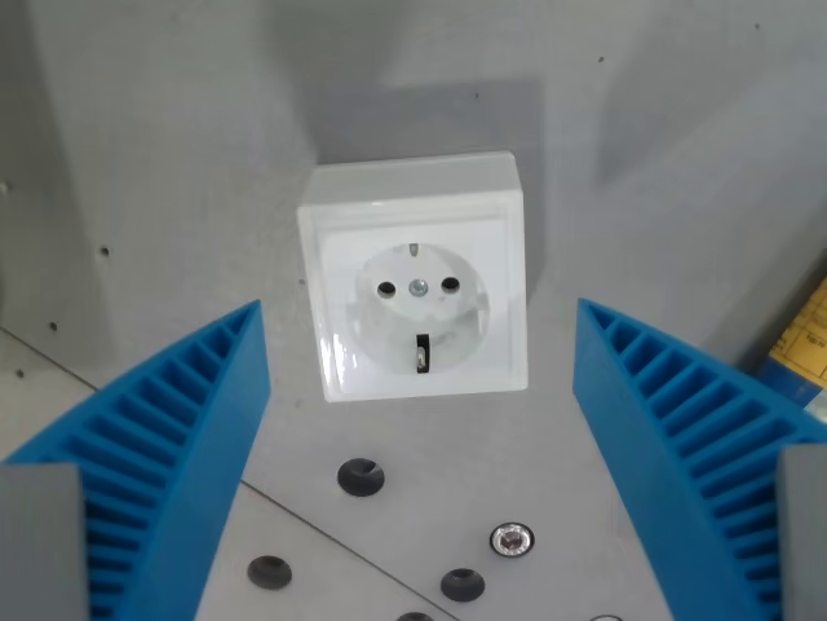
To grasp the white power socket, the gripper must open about 60 mm.
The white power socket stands 50 mm high.
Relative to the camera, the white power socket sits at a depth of 221 mm.
